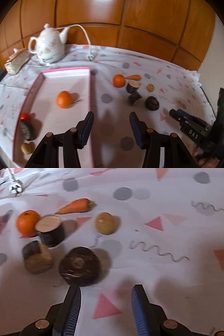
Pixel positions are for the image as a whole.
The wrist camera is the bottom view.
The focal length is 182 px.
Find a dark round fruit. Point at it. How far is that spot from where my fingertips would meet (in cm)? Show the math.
Where the fingertips would meet: pixel (107, 290), depth ~ 12.9 cm
Dark round fruit: pixel (80, 266), depth ~ 17.5 cm
Ahead = object depth - fingertip depth = 17.5 - 12.9 = 4.6 cm
Right of the fingertips ~ -2.6 cm
Down from the fingertips ~ -1.1 cm
Straight-line distance = sqrt(ahead**2 + right**2 + down**2) = sqrt(4.6**2 + (-2.6)**2 + (-1.1)**2) = 5.4 cm
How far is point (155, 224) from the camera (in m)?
0.226
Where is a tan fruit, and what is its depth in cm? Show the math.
Pixel: (107, 223)
Edges: (102, 234), (110, 214)
Span in pixels = sqrt((110 - 102)**2 + (234 - 214)**2) = 22 px
Physical span ~ 2.7 cm
Depth = focal length * physical span / span in pixels = 182 * 2.7 / 22 = 22.3 cm
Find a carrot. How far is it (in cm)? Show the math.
Pixel: (76, 206)
Edges: (62, 207), (94, 204)
Span in pixels = sqrt((94 - 62)**2 + (207 - 204)**2) = 32 px
Physical span ~ 5.1 cm
Depth = focal length * physical span / span in pixels = 182 * 5.1 / 32 = 29.0 cm
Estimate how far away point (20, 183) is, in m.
0.377
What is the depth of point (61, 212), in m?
0.277
